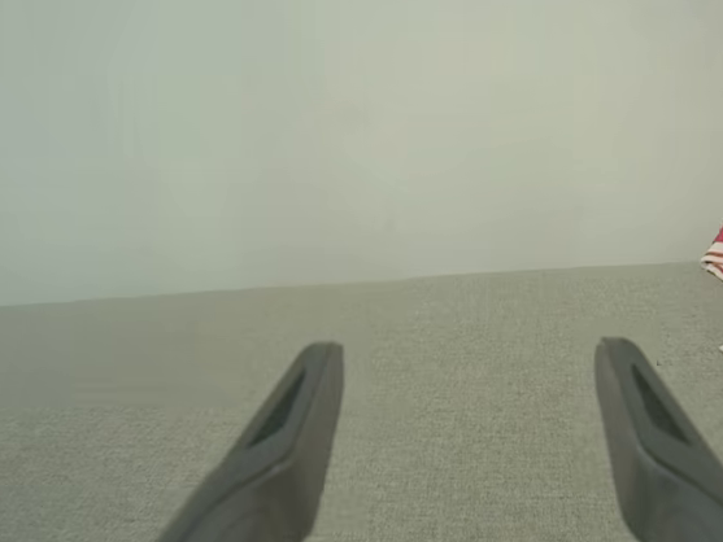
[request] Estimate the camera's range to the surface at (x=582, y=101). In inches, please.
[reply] 23.0 in.
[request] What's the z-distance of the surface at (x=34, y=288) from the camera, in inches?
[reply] 31.1 in.
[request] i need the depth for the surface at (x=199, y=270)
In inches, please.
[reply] 29.0 in.
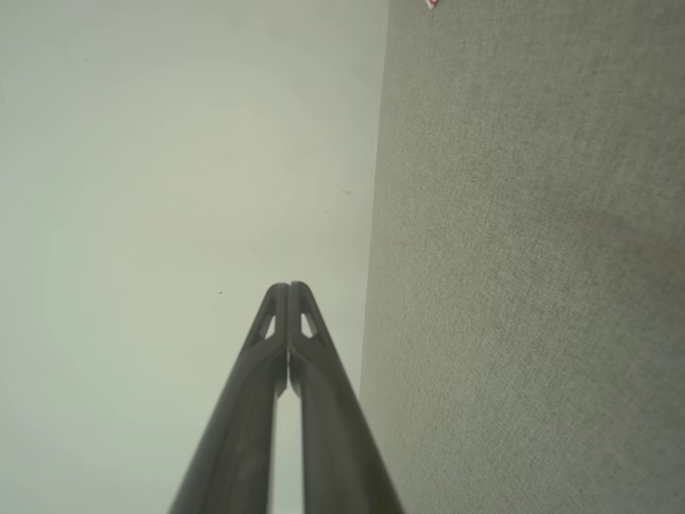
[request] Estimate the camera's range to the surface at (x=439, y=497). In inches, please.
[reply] 11.1 in.
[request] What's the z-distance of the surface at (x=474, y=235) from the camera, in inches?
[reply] 9.0 in.
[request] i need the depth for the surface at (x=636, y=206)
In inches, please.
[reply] 5.4 in.
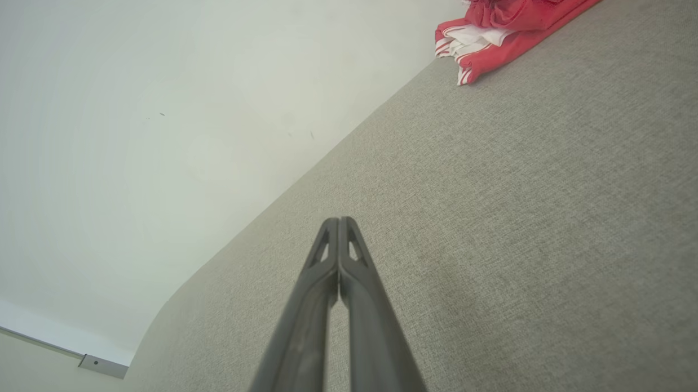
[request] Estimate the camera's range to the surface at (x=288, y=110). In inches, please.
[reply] 24.0 in.
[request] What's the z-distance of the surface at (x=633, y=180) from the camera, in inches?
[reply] 5.4 in.
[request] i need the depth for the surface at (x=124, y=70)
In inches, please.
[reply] 21.5 in.
